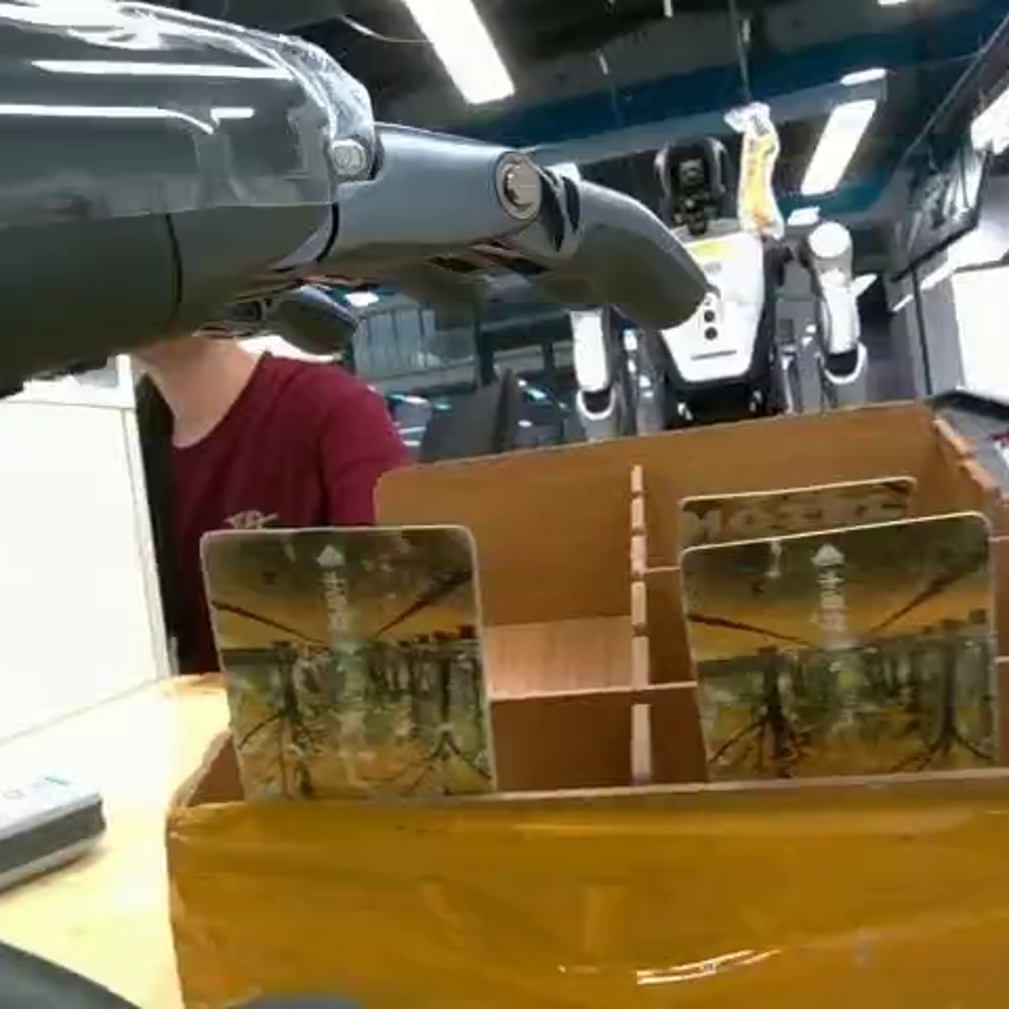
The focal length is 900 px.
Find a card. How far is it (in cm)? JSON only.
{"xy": [343, 604], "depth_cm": 16.5}
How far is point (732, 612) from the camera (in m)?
0.16
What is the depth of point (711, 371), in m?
1.77
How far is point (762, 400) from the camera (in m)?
1.85
